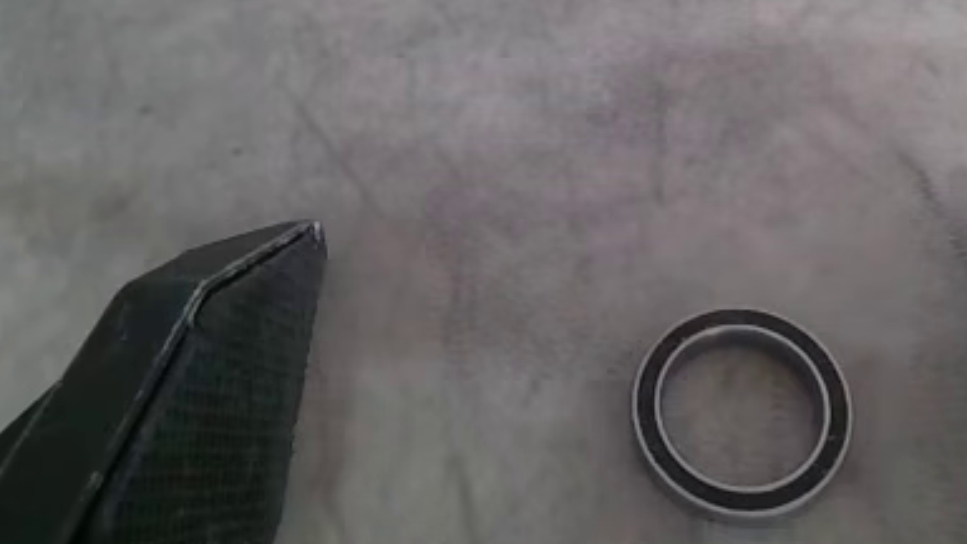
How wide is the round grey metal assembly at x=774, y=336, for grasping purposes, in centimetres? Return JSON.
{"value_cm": 2.1}

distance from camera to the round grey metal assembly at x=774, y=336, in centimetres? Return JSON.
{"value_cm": 9.9}

